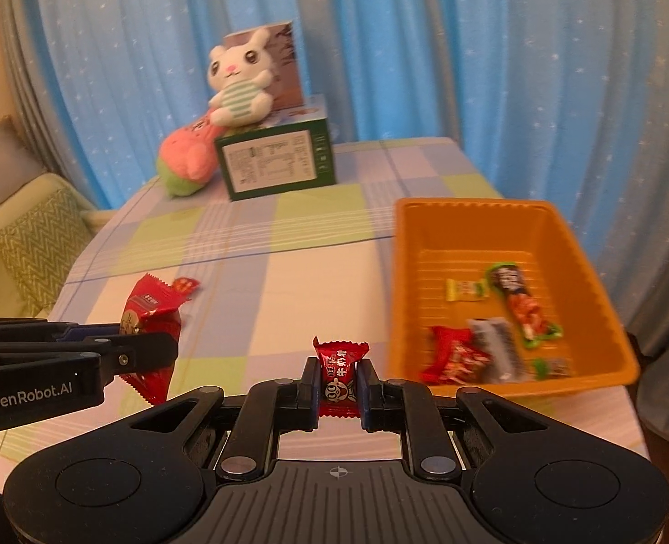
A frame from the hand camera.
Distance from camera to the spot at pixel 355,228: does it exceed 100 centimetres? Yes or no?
no

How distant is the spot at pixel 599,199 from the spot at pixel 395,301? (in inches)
35.4 inches or so.

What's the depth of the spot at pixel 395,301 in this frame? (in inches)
11.5 inches or so.

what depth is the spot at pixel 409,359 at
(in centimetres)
Roughly 26.3 centimetres from the viewpoint.

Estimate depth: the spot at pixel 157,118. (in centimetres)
Maybe 95.3 centimetres.

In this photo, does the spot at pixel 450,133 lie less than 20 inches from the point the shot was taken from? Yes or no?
no

